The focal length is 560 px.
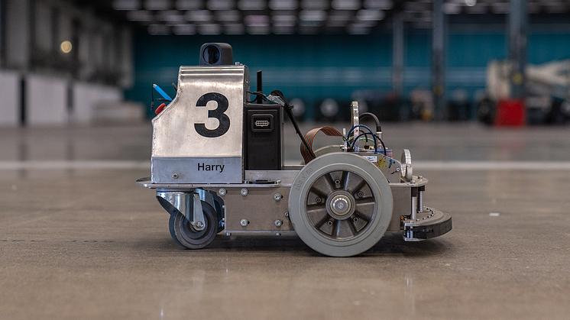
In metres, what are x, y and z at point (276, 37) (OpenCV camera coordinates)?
(-0.61, -9.42, 42.81)

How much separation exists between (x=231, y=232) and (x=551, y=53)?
143ft

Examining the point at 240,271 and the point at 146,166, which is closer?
the point at 240,271

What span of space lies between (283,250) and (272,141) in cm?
70

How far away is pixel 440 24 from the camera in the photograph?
30.2 metres

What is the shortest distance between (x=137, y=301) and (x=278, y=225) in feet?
3.53

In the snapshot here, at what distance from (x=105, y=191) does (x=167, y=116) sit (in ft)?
11.6

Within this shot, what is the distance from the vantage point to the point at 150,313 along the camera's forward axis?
241 cm

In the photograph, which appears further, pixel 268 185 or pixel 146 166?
pixel 146 166

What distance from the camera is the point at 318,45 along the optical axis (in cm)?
4250

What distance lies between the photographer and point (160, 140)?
3404 mm

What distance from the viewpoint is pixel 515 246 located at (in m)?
3.74

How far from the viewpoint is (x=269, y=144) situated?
11.4 feet

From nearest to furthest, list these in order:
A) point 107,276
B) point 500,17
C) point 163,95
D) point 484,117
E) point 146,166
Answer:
point 107,276 → point 163,95 → point 146,166 → point 484,117 → point 500,17

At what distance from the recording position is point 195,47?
4281cm

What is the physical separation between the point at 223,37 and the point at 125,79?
8112 mm

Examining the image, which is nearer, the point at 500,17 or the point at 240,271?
the point at 240,271

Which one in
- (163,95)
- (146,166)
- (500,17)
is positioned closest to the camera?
(163,95)

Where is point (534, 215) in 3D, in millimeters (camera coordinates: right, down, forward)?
(2216, 495, 4965)

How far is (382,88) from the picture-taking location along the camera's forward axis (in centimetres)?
4244

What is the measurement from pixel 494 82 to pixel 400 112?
5643 millimetres

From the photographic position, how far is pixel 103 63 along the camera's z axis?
124 feet

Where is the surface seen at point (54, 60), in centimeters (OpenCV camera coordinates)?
(-1243, -536, 3016)
